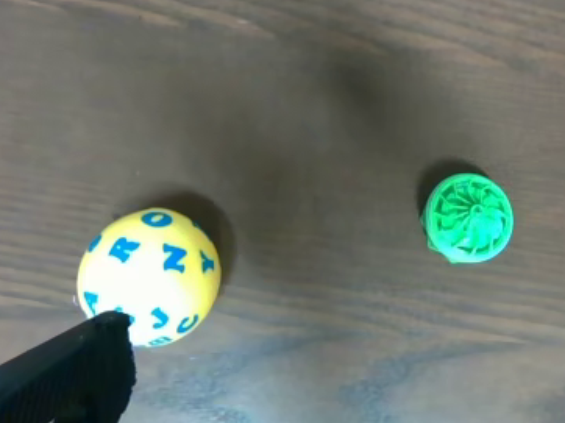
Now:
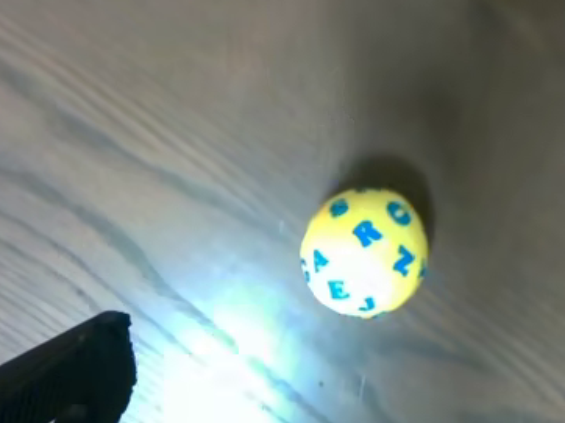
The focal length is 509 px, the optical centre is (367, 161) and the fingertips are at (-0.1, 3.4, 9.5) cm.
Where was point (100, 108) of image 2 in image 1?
out of view
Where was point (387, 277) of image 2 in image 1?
[166, 281]
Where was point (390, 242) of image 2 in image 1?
[152, 246]
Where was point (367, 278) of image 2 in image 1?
[143, 293]
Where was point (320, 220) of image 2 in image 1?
[83, 263]
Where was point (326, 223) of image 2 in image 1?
[85, 262]
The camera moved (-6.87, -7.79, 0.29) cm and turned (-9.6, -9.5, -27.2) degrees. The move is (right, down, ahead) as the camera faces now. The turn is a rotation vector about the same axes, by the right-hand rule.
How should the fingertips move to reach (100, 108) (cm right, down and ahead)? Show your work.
Same point in image 1: out of view, so can't triangulate
Depth ≈ 29.8 cm
Right of the camera ≈ -15.8 cm
Down from the camera ≈ -3.2 cm
From the fingertips = (right, down, depth) − fingertips = (-15.8, -3.2, 29.8) − (-0.1, 3.4, 9.5) = (-15.7, -6.6, 20.3) cm
Between the fingers? no
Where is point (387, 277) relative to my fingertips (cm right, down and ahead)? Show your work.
Same point in image 1: (166, 281)
Lens distortion: small
With the camera's turn undone = (166, 281) rotated by (9.6, 9.5, 27.2) degrees = (246, 114)
Parallax in y = 114 − 277 = -163 px
Pixels from centre = 114 − 161 = -47 px
Depth = (focal length × move down − pixels from centre × move ahead) / parallax = (509 × (-7.79) − (-47) × 0.29) / (-163) = (-3965.11 − (-13.63)) / (-163) = -3951.48 / (-163) = 24.2 cm
Right of the camera = (x − centre x) × depth / focal length = (387 − 367) × 24.2 / 509 = 1.0 cm
Down from the camera = (y − centre y) × depth / focal length = (277 − 161) × 24.2 / 509 = 5.5 cm
From the fingertips = (right, down, depth) − fingertips = (1.0, 5.5, 24.2) − (-0.1, 3.4, 9.5) = (1.1, 2.1, 14.7) cm
Between the fingers? no
